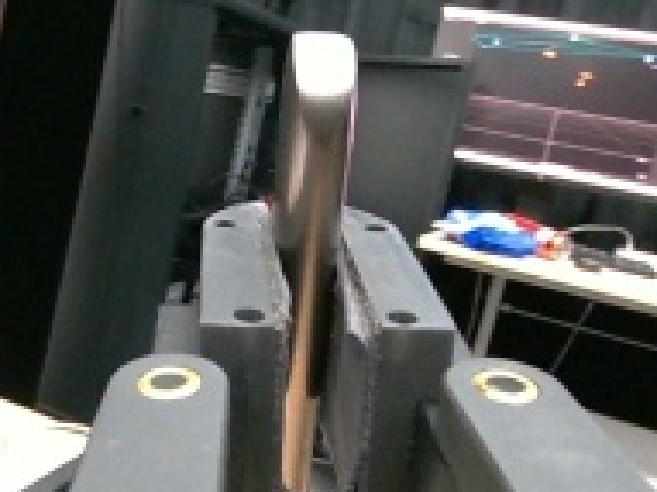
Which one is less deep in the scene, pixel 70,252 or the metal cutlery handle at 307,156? the metal cutlery handle at 307,156
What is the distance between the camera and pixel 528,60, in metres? about 1.771 m
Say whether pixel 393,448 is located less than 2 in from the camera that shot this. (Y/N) N
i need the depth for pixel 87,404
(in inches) about 65.9 in
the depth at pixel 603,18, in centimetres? about 193.3 cm
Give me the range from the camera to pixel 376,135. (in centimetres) about 185.0 cm
